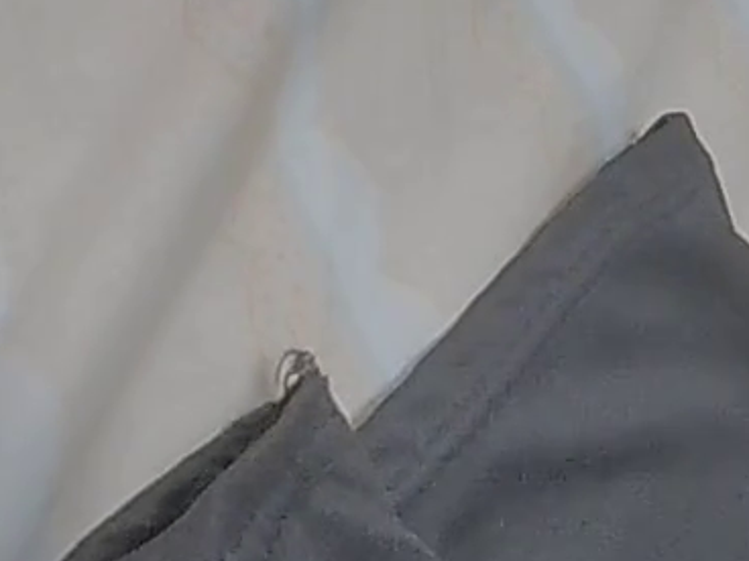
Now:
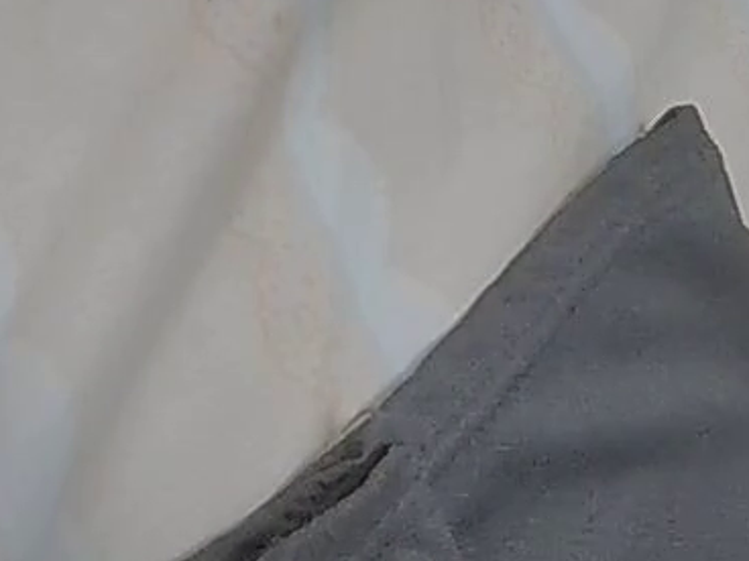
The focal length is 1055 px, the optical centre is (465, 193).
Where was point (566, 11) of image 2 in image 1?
[558, 18]
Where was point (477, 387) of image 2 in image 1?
[467, 393]
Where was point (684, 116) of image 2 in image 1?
[676, 124]
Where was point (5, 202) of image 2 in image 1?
out of view
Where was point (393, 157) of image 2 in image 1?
[385, 165]
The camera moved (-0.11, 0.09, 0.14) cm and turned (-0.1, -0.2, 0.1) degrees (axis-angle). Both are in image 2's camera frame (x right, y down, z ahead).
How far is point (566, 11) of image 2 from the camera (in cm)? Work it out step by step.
Match in image 1: (558, 18)
Lens distortion: small
Corrected for the turn = (558, 18) rotated by (0.1, 0.2, -0.1) degrees = (561, 16)
Disparity in x = 561 − 566 = -5 px, too small to triangulate
Estimated depth ≈ 23.7 cm
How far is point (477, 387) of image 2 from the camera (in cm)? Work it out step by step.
Match in image 1: (467, 393)
Lens distortion: small
Corrected for the turn = (467, 393) rotated by (0.1, 0.2, -0.1) degrees = (471, 391)
Disparity in x = 471 − 477 = -6 px, too small to triangulate
Estimated depth ≈ 19.2 cm
